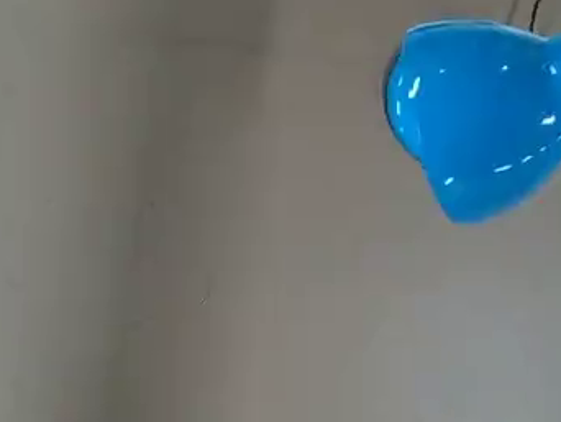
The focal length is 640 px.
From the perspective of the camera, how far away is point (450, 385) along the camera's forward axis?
2.059 ft

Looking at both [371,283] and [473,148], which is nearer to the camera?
[473,148]

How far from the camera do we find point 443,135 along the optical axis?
0.31 metres

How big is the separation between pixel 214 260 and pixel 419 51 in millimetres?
345

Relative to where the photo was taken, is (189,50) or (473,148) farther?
(189,50)

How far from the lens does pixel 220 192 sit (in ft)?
2.00

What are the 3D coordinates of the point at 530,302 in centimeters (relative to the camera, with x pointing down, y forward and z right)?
(9.0, 63.3, 24.3)

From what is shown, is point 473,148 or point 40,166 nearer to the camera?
point 473,148

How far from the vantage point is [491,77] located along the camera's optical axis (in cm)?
30.3

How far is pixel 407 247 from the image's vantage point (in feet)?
2.04

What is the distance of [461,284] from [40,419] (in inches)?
16.96

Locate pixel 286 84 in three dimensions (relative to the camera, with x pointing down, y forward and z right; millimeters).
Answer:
(-120, 612, 4)

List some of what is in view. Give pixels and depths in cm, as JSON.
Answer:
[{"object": "blue desk lamp", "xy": [551, 105], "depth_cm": 30.1}]

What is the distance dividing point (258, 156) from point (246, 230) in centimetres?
7.2

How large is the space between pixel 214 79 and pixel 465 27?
0.33 metres

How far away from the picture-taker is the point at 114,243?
0.60 m

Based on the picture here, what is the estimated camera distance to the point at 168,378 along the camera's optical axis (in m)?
0.61

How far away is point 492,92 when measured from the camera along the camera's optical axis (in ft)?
0.99
